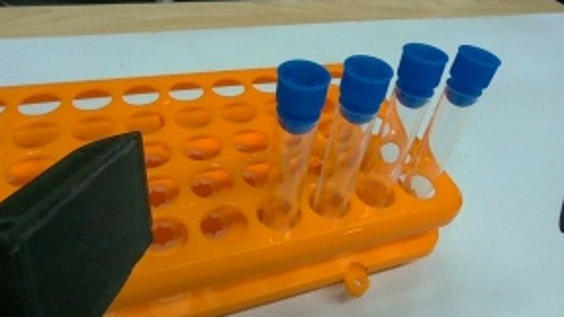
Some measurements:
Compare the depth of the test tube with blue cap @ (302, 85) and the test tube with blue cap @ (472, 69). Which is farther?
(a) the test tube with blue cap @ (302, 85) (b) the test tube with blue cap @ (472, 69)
(b)
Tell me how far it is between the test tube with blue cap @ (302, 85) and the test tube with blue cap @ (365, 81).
2.0 cm
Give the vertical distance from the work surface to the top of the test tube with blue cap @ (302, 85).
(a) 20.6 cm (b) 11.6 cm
(b)
